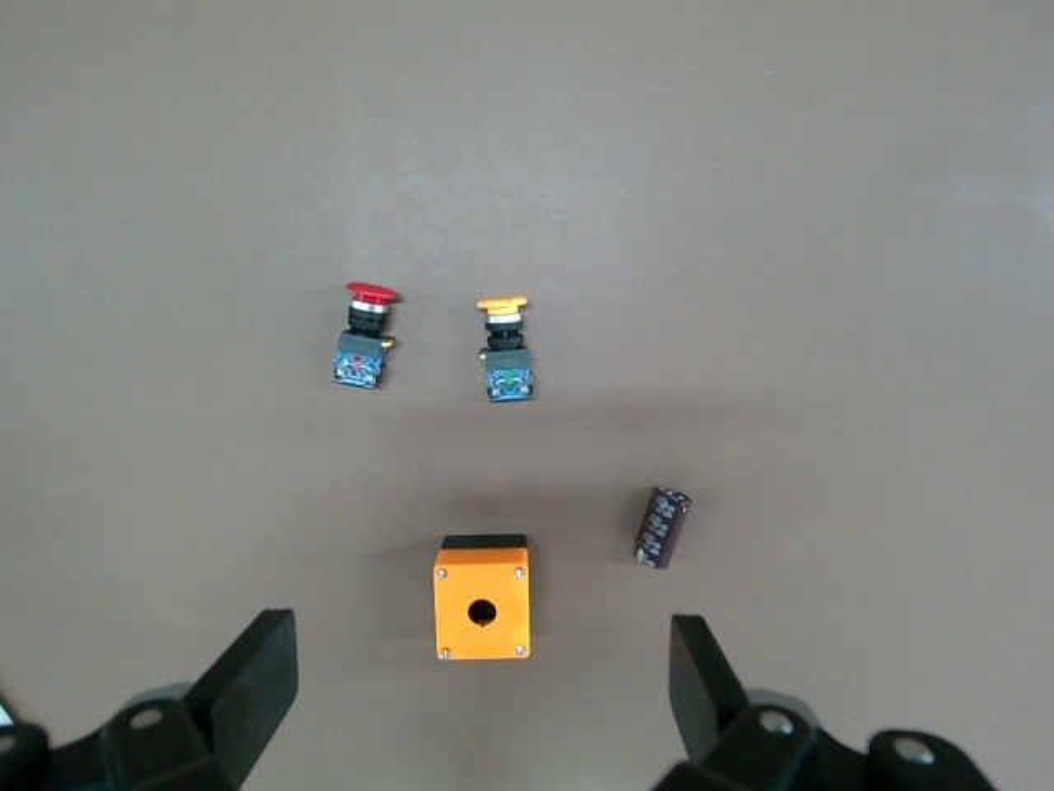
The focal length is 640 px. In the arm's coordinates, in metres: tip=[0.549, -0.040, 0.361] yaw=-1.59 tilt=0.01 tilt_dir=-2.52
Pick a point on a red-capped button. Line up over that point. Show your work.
Red-capped button: at (374, 295)
Where the gripper would land: (510, 415)
Gap right in the picture ≈ -0.101 m
Gap up in the picture ≈ 0.098 m
Picture right, in the arm's axes = (cos(yaw), sin(yaw)) = (cos(-1.59), sin(-1.59)) = (-0.019, -1.000)
Picture up, in the arm's axes = (-sin(yaw), cos(yaw)) = (1.000, -0.019)
Move = gap right × picture right + gap up × picture up = -0.101 × (-0.019, -1.000) + 0.098 × (1.000, -0.019) = (0.100, 0.099) m
New position = tip + move = (0.549, -0.040) + (0.100, 0.099) = (0.649, 0.059) m
Distance to move = √(0.100² + 0.099²) = 0.141 m
Already lined up (within 0.02 m)? 0.141 ≥ 0.02, so no
